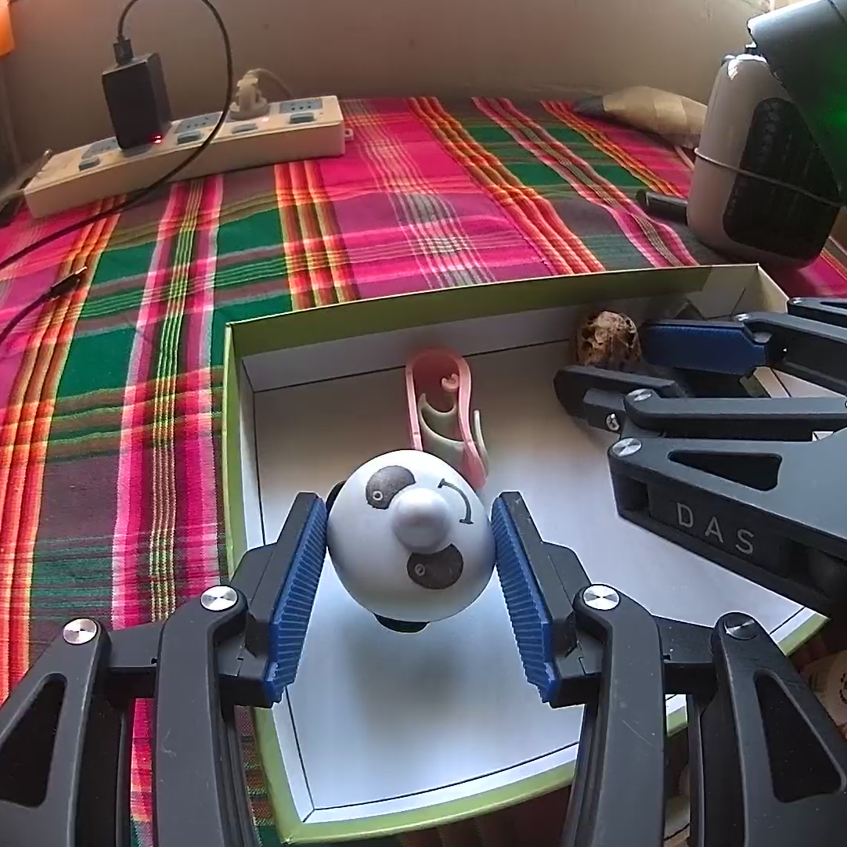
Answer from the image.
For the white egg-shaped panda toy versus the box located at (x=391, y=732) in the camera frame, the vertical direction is up.
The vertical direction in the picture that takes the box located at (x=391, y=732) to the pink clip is up.
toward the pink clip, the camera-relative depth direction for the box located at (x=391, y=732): farther
